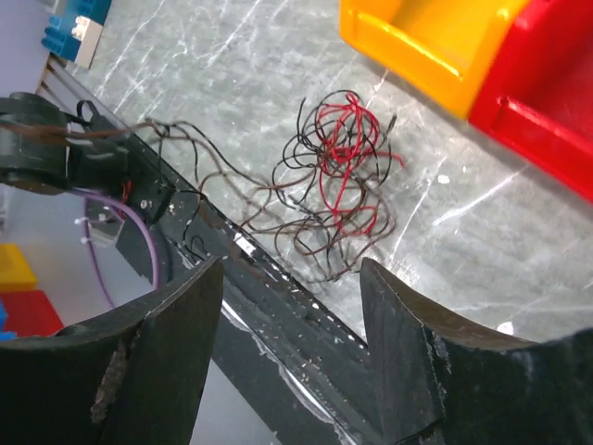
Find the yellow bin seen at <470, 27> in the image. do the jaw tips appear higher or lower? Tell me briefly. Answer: The jaw tips are lower in the image.
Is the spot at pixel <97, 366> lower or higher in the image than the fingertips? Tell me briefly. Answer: In the image, the spot at pixel <97, 366> appears lower than the fingertips.
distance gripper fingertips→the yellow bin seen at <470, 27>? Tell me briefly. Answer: Something like 22.5 centimeters.
